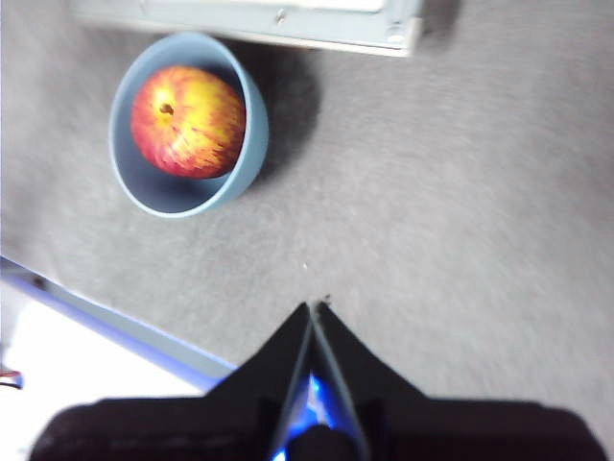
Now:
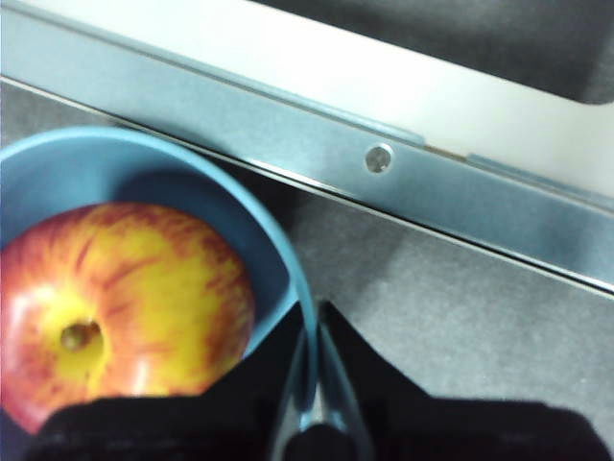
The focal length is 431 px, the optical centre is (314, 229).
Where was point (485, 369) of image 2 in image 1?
[372, 153]
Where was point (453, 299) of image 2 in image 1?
[352, 115]
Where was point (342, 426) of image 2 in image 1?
on the gripper
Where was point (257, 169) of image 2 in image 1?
[242, 37]
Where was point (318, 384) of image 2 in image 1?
on the gripper
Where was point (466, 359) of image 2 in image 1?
[361, 149]
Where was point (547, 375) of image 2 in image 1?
[403, 149]
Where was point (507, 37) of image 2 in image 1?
out of view
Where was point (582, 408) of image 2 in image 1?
[425, 167]
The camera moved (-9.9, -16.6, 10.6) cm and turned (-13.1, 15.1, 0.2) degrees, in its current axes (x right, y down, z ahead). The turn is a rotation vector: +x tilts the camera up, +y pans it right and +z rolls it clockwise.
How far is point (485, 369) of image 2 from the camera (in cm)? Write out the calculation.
In image 1: (372, 153)
Lens distortion: small
Without the rotation = (372, 153) rotated by (13.1, -15.1, -0.2) degrees = (257, 45)
Shift in y = 45 - 369 = -324 px
Pixels from centre = 45 - 229 = -184 px
Depth = (focal length * move down - pixels from centre * move ahead) / shift = (431 * (-16.6) - (-184) * 10.6) / (-324) = (-7154.6 - (-1950.4)) / (-324) = -5204.2 / (-324) = 16.1 cm
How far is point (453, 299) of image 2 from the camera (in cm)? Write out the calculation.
In image 1: (352, 115)
Lens distortion: small
Without the rotation = (352, 115) rotated by (13.1, -15.1, -0.2) degrees = (235, -2)
Shift in y = -2 - 299 = -301 px
Pixels from centre = -2 - 229 = -231 px
Depth = (focal length * move down - pixels from centre * move ahead) / shift = (431 * (-16.6) - (-231) * 10.6) / (-301) = (-7154.6 - (-2448.6)) / (-301) = -4706 / (-301) = 15.6 cm
